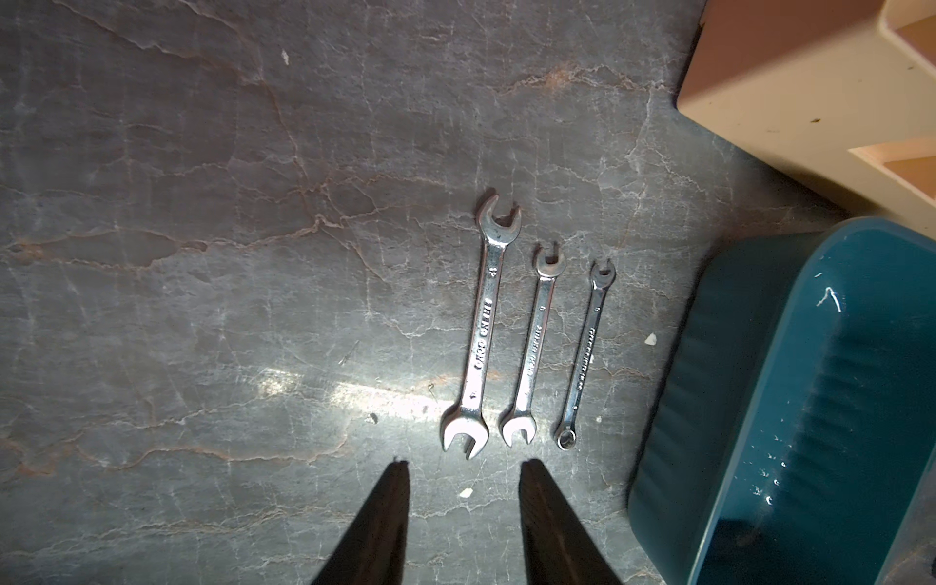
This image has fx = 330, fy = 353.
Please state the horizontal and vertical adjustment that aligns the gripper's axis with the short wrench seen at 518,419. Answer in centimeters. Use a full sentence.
The alignment correction needed for the short wrench seen at 518,419 in the gripper's frame is 3.4 cm to the right and 7.7 cm down.
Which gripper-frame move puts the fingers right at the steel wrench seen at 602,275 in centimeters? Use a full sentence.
Relative to the gripper's fingertips, the steel wrench seen at 602,275 is positioned 8.8 cm to the right, 0.1 cm up and 13.0 cm forward.
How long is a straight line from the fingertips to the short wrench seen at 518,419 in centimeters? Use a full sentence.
The gap between the jaw tips and the short wrench seen at 518,419 is about 12.4 cm.
